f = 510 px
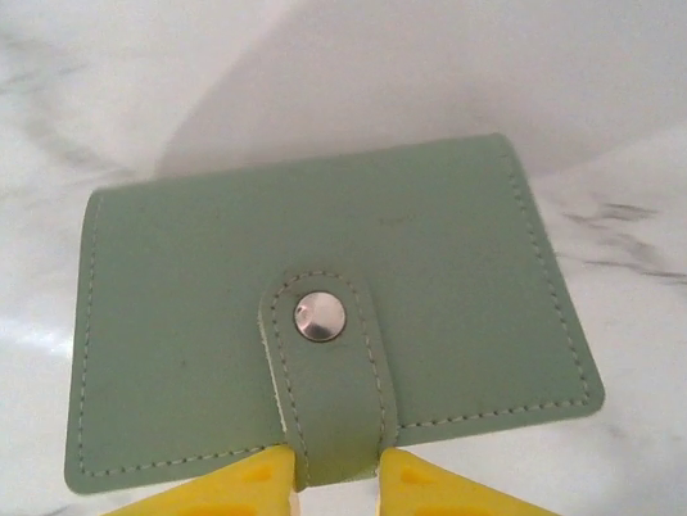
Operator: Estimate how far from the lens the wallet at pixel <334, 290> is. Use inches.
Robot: approx. 4.1 inches
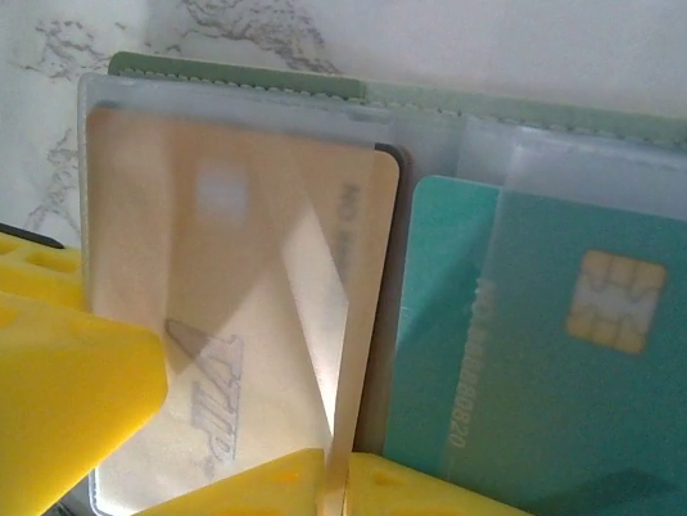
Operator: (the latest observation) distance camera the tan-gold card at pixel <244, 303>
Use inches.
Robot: approx. 3.3 inches
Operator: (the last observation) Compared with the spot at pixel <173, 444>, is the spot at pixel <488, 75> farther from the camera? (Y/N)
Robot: N
